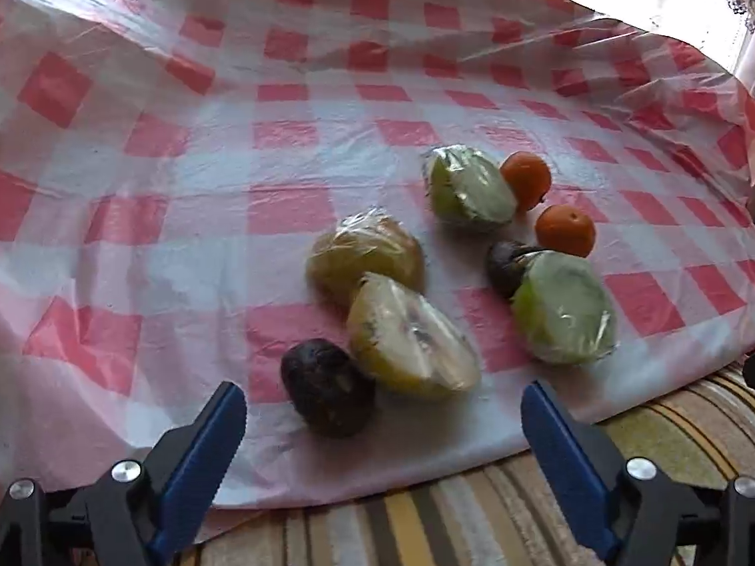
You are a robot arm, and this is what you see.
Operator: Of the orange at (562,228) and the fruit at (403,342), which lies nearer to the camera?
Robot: the fruit
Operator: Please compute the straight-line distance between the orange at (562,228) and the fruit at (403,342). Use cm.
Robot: 14.6 centimeters
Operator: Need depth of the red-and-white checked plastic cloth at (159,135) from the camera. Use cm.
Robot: 30.8 centimeters
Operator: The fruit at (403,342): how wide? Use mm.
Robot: 62 millimeters
